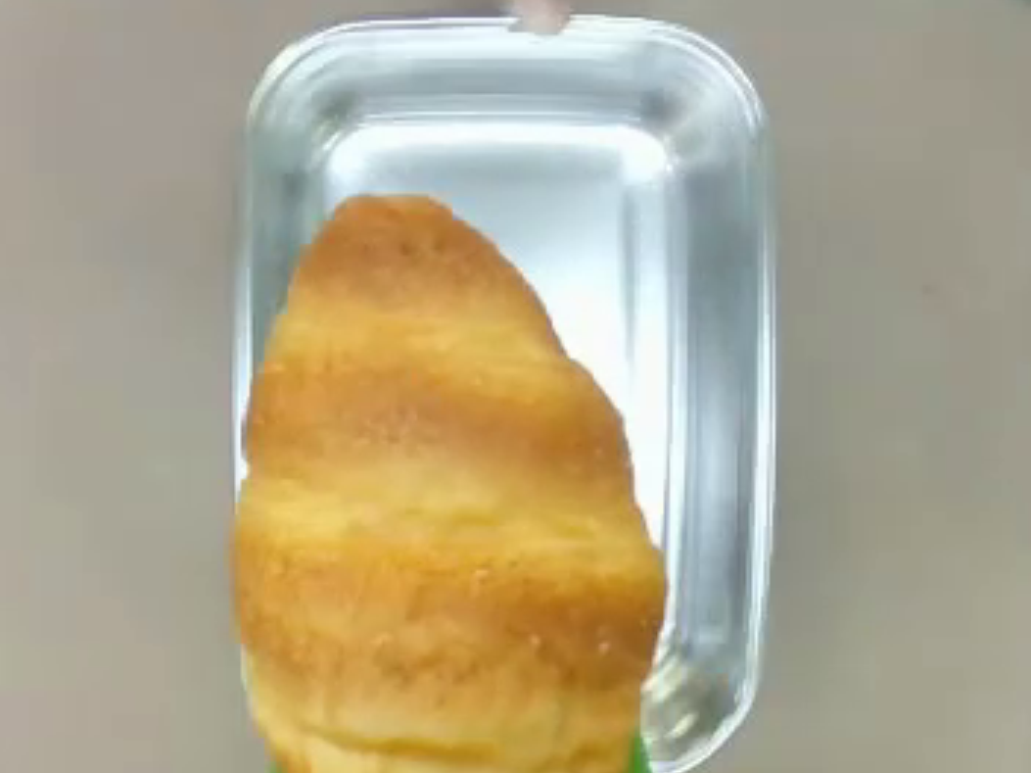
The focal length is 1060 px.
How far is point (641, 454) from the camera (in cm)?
30.1
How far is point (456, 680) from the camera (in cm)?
11.1
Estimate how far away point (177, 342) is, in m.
0.303
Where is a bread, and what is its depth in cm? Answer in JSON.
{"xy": [447, 559], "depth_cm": 11.2}
